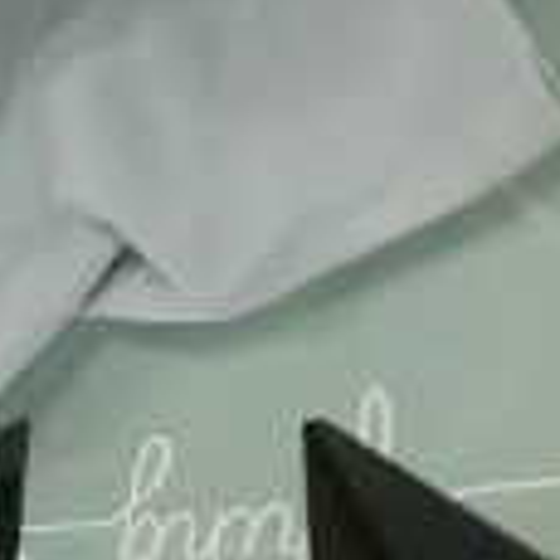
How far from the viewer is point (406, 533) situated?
150 millimetres

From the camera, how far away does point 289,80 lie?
0.261 meters

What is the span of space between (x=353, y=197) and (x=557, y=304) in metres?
0.051

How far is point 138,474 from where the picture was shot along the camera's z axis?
314mm

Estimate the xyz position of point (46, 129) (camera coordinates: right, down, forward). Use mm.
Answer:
(-62, -40, 293)

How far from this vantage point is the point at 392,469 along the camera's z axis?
0.573 ft

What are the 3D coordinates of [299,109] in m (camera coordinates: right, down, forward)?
(0.005, -0.040, 0.262)

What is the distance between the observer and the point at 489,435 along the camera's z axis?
0.874 ft

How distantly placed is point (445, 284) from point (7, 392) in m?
0.140

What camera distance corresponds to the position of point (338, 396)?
11.02 inches

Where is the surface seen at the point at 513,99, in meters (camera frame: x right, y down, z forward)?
(0.049, -0.038, 0.241)

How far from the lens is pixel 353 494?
167 millimetres

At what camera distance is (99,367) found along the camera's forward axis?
12.17 inches

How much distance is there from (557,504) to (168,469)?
104mm

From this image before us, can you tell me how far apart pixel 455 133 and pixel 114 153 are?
0.089 m

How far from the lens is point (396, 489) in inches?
6.52

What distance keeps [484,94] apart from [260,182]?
0.058 meters
